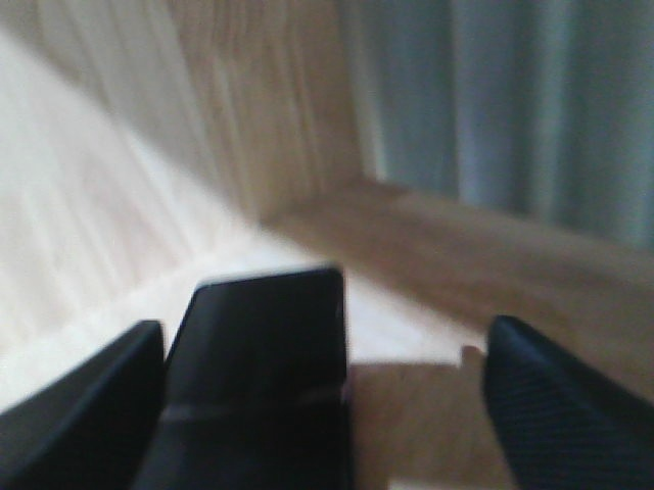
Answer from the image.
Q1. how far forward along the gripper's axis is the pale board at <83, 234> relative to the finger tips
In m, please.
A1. 0.120 m

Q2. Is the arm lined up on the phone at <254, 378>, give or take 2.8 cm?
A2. no

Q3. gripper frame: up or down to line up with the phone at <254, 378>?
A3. down

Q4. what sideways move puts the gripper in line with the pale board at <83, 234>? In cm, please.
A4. left by 11.3 cm

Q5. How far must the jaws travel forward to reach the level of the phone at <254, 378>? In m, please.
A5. 0.057 m

